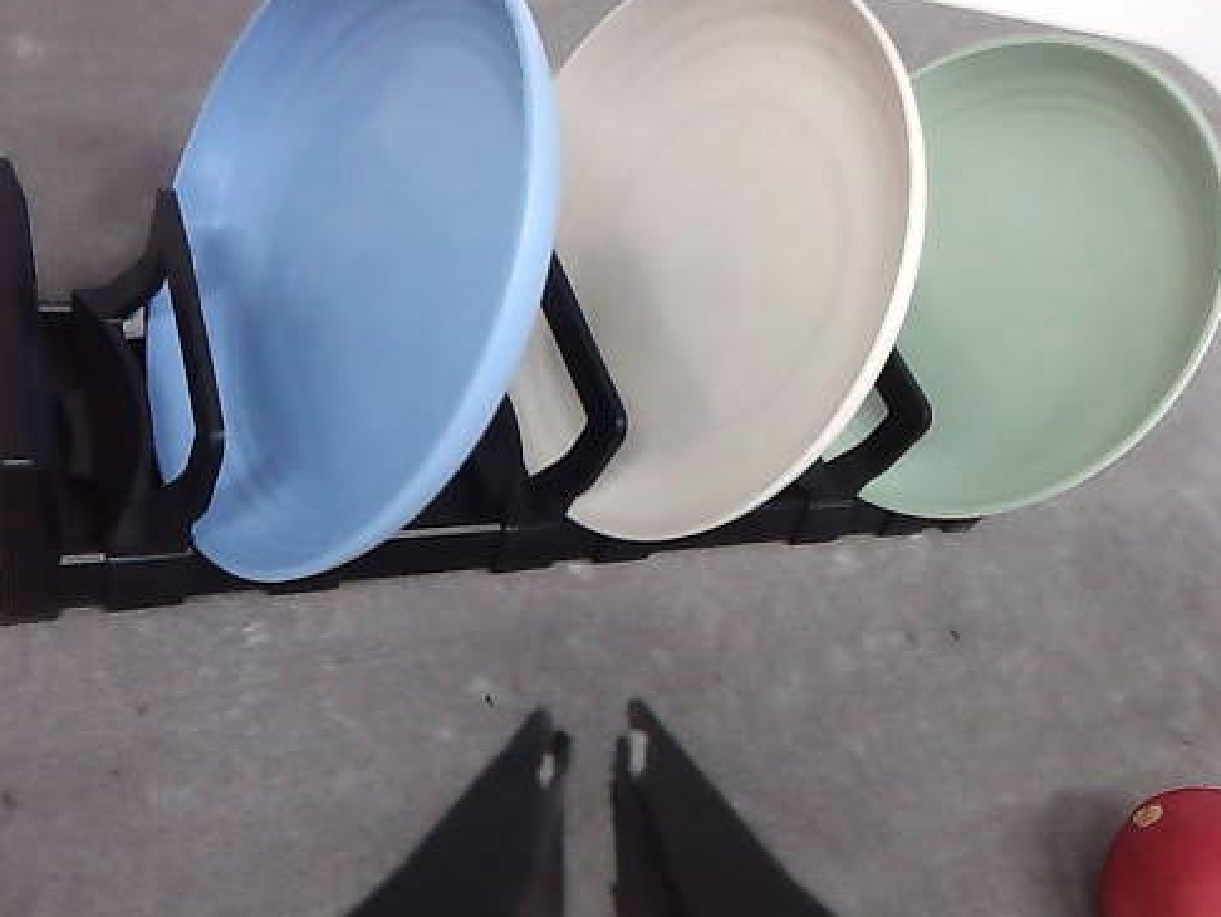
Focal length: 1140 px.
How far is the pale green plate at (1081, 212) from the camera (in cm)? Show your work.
Actual span ≈ 18.3 cm
Opposite edges: (1032, 500), (1090, 41)
Span in the image = √((1090 − 1032)² + (500 − 41)²) = 463 px
Depth = focal length × actual span ÷ span in the image = 1140 × 18.3 ÷ 463 = 45.1 cm
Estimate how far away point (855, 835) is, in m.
0.41
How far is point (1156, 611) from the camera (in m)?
0.56
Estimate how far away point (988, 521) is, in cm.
55.1
